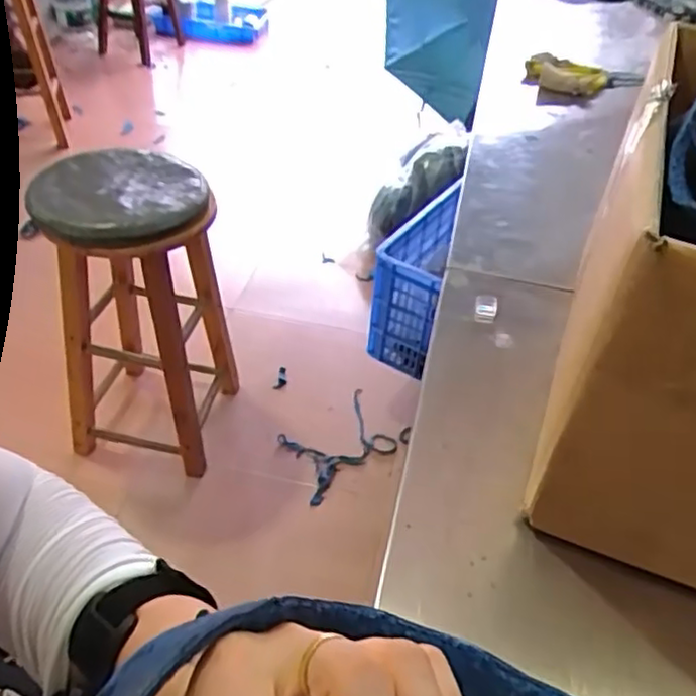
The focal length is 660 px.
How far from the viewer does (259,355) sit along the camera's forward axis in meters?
1.750

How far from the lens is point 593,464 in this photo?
34.3 centimetres

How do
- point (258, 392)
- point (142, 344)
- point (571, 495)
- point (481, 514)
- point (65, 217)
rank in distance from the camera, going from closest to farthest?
point (571, 495)
point (481, 514)
point (65, 217)
point (142, 344)
point (258, 392)

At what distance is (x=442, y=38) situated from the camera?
2686 millimetres

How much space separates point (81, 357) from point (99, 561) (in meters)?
1.074

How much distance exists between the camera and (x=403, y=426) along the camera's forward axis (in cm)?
158.3

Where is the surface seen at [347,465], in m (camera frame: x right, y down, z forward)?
(-0.001, 0.260, 1.473)

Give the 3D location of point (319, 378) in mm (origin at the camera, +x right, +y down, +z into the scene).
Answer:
(-73, 78, 1694)

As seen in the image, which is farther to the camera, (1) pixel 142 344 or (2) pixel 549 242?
(1) pixel 142 344

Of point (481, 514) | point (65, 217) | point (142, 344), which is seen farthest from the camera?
point (142, 344)

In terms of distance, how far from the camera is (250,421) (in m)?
1.583

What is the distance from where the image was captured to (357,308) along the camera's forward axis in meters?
2.146

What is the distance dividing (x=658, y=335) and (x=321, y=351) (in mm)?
1521

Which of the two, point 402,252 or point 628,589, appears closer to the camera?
point 628,589

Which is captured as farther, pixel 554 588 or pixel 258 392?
pixel 258 392

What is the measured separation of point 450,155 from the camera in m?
1.944

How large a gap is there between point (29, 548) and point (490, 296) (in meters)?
0.388

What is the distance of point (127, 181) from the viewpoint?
114.7 centimetres

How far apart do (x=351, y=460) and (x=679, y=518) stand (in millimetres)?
1177

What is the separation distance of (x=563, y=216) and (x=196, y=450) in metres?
0.959

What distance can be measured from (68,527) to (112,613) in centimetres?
7.0

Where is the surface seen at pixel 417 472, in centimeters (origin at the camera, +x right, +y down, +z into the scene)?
(4.6, 8.2, 44.0)

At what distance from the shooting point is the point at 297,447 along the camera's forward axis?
1522 mm
